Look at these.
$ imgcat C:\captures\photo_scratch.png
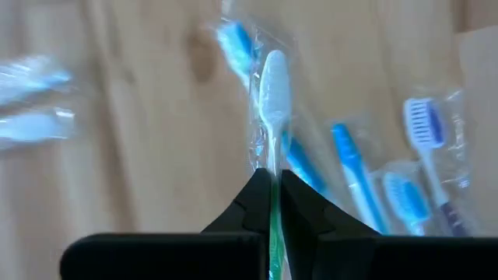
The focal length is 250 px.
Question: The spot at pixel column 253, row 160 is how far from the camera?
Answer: 15.9 centimetres

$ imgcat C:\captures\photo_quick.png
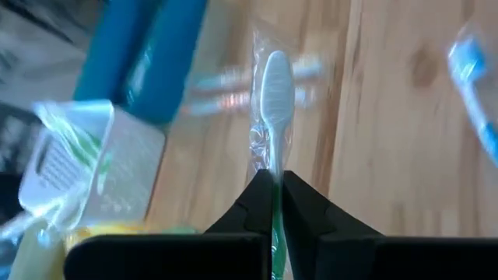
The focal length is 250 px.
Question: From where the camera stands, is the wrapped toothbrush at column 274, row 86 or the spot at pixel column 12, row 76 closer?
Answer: the wrapped toothbrush at column 274, row 86

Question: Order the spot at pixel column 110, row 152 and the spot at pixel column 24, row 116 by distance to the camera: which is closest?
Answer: the spot at pixel column 110, row 152

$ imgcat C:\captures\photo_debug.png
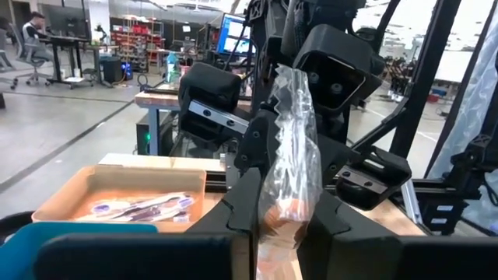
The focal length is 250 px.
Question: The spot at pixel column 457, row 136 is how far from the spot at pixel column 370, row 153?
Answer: 233.5 centimetres

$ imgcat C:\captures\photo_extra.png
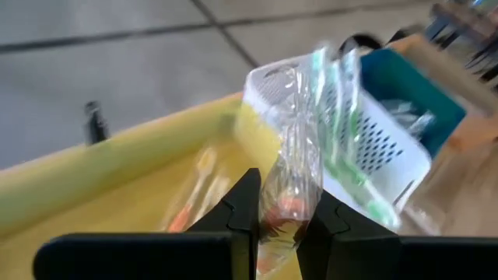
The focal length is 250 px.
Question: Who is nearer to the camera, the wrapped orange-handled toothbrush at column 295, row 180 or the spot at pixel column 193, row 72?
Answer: the wrapped orange-handled toothbrush at column 295, row 180

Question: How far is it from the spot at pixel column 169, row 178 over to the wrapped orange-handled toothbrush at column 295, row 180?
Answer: 20.3 centimetres

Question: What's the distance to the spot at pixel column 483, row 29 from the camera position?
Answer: 130.6 centimetres

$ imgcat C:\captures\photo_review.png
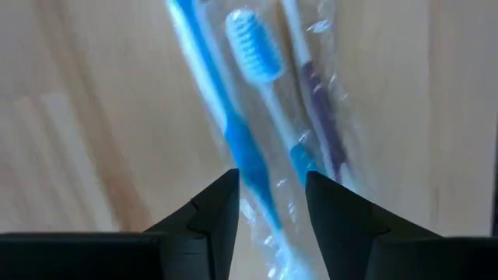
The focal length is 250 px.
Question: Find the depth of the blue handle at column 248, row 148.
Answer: 11.9 centimetres

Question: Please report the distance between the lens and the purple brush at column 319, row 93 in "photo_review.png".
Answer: 12.0 centimetres

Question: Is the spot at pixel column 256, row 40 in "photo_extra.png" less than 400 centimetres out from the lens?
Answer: yes

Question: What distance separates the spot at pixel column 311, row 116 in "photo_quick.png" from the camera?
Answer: 24.5 centimetres

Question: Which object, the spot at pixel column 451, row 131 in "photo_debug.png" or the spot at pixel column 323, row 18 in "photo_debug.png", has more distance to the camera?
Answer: the spot at pixel column 451, row 131 in "photo_debug.png"

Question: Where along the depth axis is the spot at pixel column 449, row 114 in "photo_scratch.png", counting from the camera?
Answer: 15.2 centimetres

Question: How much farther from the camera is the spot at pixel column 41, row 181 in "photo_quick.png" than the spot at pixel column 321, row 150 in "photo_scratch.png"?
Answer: 21.6 centimetres

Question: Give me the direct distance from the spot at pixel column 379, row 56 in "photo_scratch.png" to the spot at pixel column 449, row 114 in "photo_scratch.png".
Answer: 5.5 centimetres

